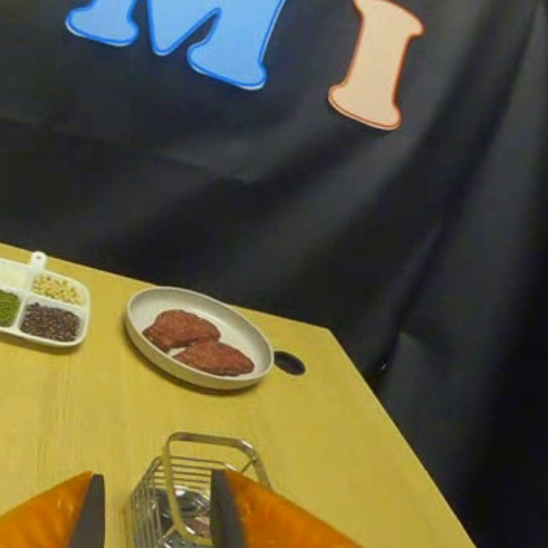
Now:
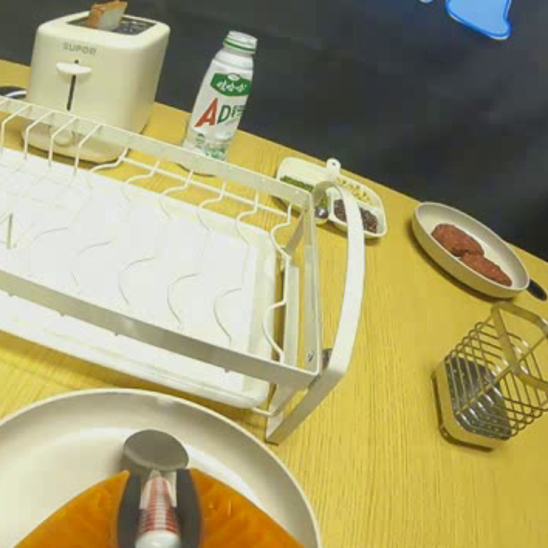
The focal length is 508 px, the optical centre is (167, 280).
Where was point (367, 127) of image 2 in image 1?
[89, 206]
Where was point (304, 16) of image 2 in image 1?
[17, 85]
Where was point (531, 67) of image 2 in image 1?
[287, 115]
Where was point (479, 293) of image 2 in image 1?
[204, 388]
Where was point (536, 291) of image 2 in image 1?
[291, 366]
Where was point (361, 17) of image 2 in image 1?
[85, 80]
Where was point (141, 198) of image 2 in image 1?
out of view
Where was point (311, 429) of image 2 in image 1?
out of view
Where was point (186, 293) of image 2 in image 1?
out of view
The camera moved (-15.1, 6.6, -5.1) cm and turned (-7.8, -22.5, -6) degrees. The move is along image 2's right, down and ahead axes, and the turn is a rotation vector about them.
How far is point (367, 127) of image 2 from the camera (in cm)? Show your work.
Same point in image 1: (89, 206)
Lens distortion: too large to triangulate
Depth by eye ≈ 82.3 cm
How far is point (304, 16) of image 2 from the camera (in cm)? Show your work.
Same point in image 1: (17, 85)
Lens distortion: too large to triangulate
Depth by eye ≈ 73.2 cm
